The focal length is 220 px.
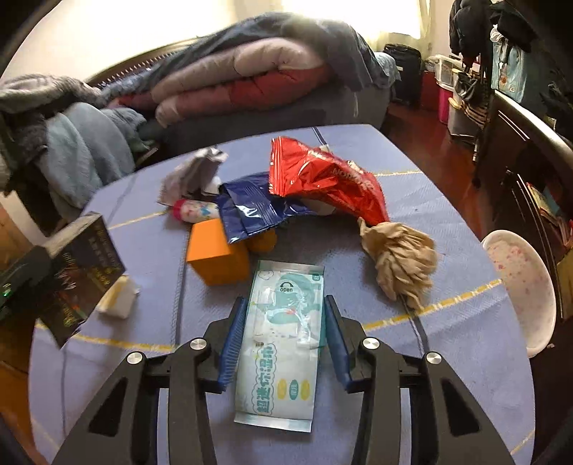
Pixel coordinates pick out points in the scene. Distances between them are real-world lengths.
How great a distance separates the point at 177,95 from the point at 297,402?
2.453 feet

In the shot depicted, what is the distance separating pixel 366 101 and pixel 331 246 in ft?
2.487

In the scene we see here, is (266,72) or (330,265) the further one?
(266,72)

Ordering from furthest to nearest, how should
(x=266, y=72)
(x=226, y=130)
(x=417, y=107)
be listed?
(x=417, y=107) > (x=226, y=130) > (x=266, y=72)

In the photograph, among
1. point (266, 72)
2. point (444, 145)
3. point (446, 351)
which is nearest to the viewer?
point (446, 351)

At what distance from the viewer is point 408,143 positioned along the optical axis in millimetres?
1285

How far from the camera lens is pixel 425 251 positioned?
0.119 meters

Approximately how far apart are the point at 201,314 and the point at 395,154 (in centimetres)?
29.6

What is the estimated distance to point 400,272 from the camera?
0.398 ft

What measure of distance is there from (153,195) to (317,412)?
319 millimetres

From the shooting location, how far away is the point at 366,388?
6.0cm

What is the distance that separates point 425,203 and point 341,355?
0.190 meters

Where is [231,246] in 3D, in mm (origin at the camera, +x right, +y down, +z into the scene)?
(-33, 0, 139)

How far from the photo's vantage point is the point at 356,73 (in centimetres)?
32.4

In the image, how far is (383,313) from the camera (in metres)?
0.131

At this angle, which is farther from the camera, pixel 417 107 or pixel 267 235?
pixel 417 107

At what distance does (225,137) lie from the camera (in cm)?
52.4

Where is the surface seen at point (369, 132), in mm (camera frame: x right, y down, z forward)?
(140, -183, 302)

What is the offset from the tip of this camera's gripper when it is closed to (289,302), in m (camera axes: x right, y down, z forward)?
(0.002, -0.004, -0.007)

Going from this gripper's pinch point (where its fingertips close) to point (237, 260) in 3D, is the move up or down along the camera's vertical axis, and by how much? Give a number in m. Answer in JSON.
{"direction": "up", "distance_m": 0.027}

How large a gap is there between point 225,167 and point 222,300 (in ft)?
0.636

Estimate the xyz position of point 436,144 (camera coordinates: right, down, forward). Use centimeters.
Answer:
(120.4, -79.7, 127.1)

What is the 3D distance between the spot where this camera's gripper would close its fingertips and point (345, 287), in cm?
4.7

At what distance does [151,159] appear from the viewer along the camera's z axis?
61.8cm

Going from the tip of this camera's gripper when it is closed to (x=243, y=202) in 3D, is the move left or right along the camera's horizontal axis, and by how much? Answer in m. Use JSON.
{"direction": "left", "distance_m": 0.028}

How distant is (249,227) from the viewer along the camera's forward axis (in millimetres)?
132

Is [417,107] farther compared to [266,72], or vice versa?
[417,107]
